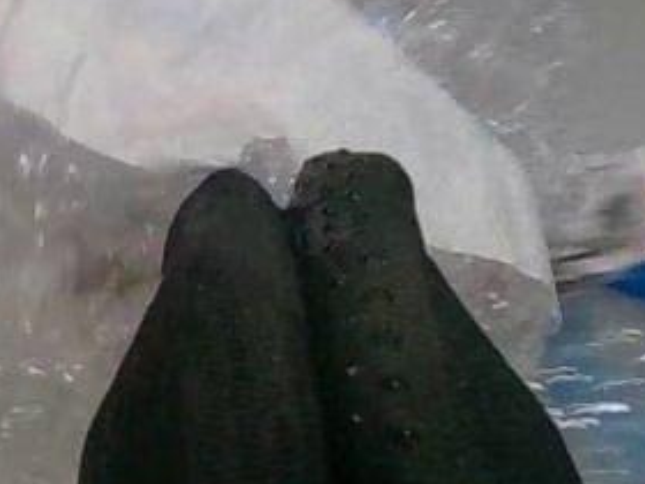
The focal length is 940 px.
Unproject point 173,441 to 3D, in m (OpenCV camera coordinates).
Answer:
(-0.010, 0.013, 0.062)

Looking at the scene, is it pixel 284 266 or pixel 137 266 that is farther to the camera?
pixel 137 266

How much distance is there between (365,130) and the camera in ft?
0.392

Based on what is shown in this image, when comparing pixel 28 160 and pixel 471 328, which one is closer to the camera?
pixel 471 328

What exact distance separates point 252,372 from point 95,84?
5.8cm

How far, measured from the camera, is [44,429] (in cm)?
11.0

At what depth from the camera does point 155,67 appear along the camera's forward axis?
11.5cm

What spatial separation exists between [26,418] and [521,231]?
2.54 inches

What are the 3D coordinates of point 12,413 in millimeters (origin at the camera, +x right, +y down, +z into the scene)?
(-37, 20, 110)

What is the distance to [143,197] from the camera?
0.109m

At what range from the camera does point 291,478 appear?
0.062m

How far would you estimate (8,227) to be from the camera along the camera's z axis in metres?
0.110

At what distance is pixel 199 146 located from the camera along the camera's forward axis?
0.110m

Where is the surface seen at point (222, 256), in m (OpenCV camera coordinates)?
(-0.008, 0.001, 0.075)

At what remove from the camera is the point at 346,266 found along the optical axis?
0.249 feet

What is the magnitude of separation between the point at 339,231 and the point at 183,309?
17mm

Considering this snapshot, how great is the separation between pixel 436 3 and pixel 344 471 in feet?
0.305

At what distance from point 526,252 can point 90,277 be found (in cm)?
5.3

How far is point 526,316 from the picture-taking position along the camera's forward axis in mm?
121

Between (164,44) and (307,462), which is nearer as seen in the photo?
(307,462)

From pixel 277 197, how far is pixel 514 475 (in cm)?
5.3
